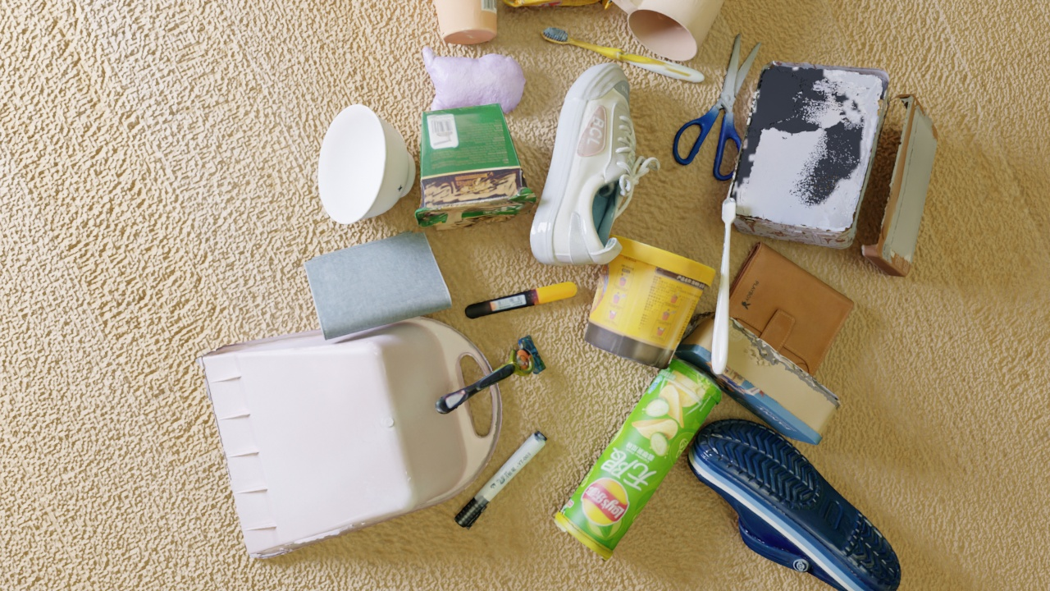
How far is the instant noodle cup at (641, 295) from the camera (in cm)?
78.4
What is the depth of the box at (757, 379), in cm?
80.8
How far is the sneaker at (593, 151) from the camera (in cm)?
75.6
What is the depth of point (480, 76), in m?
0.781
